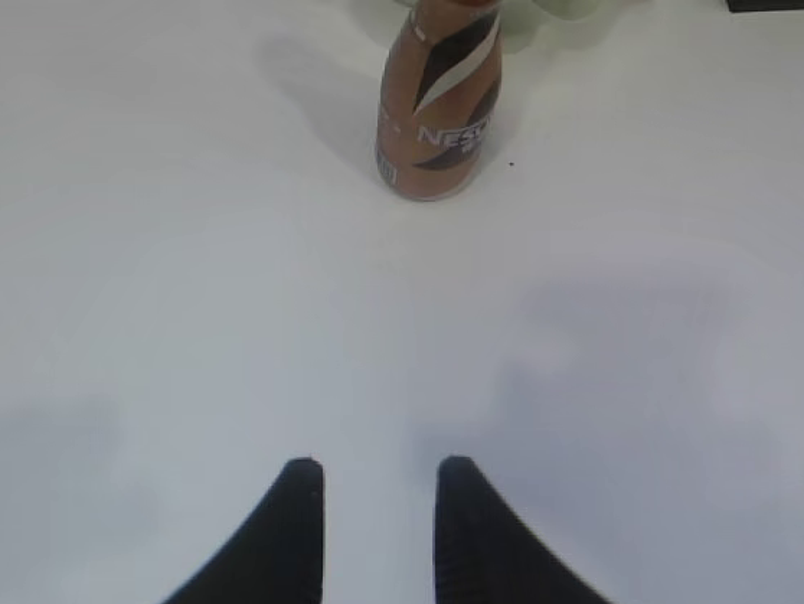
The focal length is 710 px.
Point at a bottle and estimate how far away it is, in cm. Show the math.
Position in the image: (440, 116)
Endpoints: (381, 91), (494, 105)
Span in the image = √((494 - 381)² + (105 - 91)²) = 114 px
Real span ≈ 5.5 cm
Distance from the camera = focal length × real span / span in the image = 710 × 5.5 / 114 = 34.3 cm
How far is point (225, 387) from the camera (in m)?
0.356
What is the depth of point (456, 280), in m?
0.386
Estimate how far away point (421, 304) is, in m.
0.379
